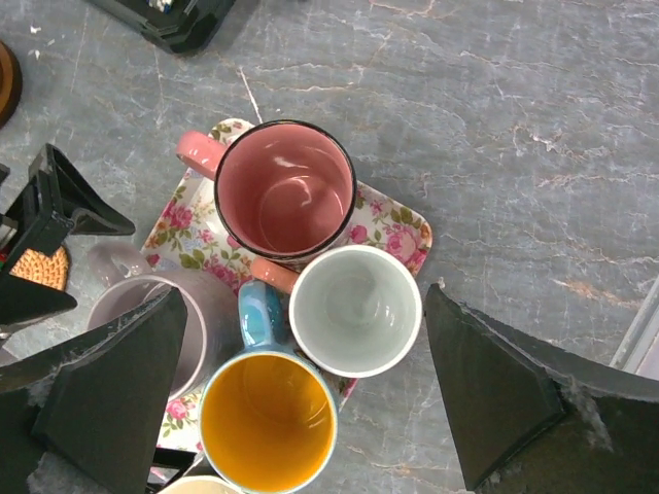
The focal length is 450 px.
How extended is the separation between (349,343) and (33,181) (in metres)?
0.226

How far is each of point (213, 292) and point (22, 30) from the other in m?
0.333

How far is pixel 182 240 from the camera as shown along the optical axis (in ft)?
1.279

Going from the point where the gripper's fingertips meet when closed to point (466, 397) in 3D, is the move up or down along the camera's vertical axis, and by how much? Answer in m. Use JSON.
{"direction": "down", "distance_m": 0.020}

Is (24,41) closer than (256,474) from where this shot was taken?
No

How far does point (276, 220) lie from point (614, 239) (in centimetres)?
28.3

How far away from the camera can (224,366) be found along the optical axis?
0.263 m

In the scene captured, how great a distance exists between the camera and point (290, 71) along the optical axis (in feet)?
1.320

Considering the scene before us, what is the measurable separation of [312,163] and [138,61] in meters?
0.214

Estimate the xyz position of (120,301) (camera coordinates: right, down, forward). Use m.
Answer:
(-0.153, 0.040, 0.319)

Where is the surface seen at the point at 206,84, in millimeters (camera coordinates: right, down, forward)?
(-114, -149, 405)

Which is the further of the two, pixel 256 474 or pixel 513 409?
pixel 256 474

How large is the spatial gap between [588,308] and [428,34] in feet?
0.892

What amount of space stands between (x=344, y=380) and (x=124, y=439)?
28.6 centimetres

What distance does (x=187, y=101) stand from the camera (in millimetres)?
404

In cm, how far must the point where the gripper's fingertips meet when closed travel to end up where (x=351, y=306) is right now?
22.6

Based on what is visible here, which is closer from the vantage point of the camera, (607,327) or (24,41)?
(607,327)

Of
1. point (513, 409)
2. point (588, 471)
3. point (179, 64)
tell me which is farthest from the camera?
point (179, 64)

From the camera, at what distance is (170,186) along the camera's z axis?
1.306ft

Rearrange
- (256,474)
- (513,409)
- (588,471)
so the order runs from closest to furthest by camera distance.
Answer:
(588,471), (513,409), (256,474)

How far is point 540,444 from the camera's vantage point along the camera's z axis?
0.256ft

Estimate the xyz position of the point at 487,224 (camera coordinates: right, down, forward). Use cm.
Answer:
(13.4, -1.9, 38.4)

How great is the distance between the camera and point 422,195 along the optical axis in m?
0.388

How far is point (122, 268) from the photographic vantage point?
383 mm

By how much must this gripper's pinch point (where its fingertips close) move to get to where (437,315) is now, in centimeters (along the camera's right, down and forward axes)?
(4.1, 0.4, -1.3)

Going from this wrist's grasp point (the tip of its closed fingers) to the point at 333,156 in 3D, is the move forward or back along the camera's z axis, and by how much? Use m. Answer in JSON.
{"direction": "forward", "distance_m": 0.138}

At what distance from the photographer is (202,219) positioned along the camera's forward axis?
15.38 inches
